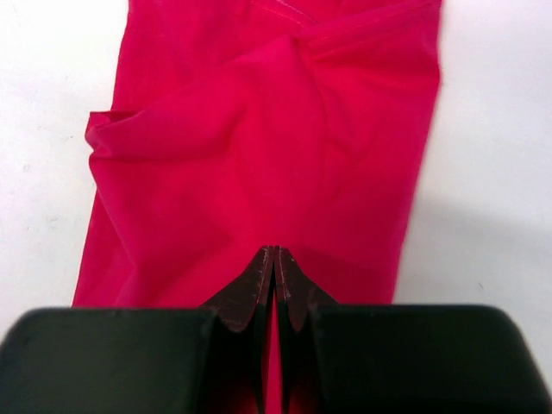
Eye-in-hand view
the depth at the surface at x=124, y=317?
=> From the look of it, the surface at x=124, y=317 is 3.3 centimeters from the camera.
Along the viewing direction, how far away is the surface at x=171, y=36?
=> The distance from the camera to the surface at x=171, y=36 is 21.5 centimeters.
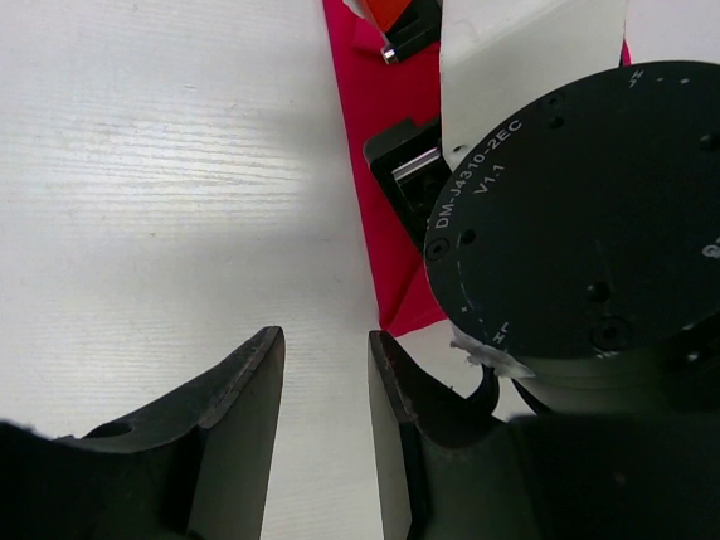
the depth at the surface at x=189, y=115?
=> From the look of it, the surface at x=189, y=115 is 27.8 centimeters from the camera.
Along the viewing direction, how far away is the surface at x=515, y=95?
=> The distance from the camera to the surface at x=515, y=95 is 14.6 centimeters.
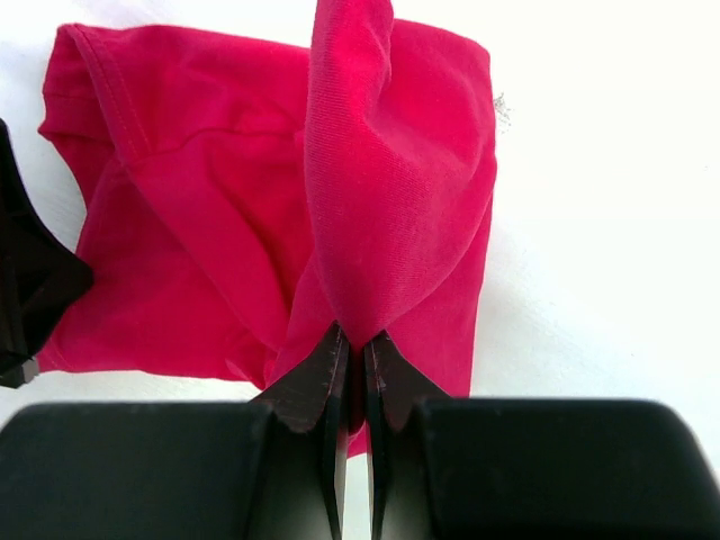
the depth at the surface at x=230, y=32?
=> From the look of it, the surface at x=230, y=32 is 24.6 centimeters from the camera.
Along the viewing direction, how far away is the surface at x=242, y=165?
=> The distance from the camera to the surface at x=242, y=165 is 24.2 centimeters.
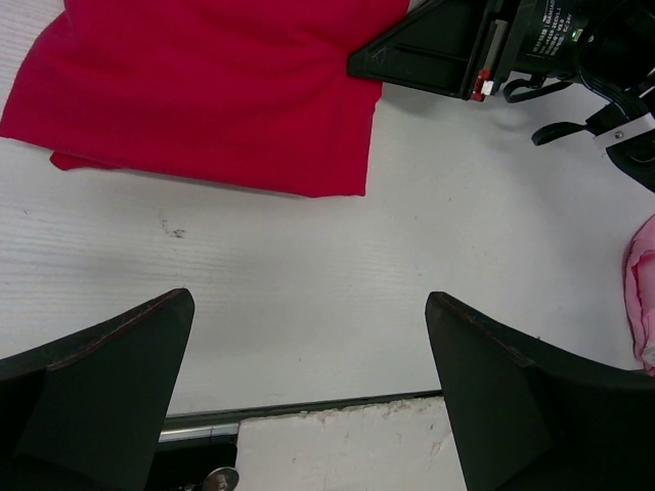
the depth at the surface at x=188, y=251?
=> From the look of it, the surface at x=188, y=251 is 27.2 centimeters from the camera.
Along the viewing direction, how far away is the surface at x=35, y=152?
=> The distance from the camera to the surface at x=35, y=152 is 22.3 centimeters.
